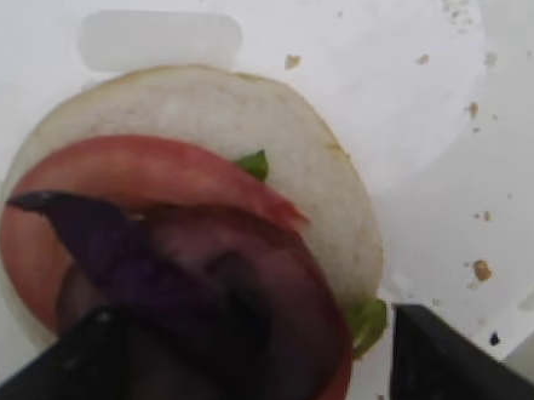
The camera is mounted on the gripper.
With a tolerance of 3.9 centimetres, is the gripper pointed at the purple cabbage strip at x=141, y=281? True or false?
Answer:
True
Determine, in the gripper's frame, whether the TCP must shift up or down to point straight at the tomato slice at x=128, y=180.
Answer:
Up
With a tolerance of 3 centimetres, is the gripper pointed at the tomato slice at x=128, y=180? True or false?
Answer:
False
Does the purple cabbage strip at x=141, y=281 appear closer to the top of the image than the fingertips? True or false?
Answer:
True
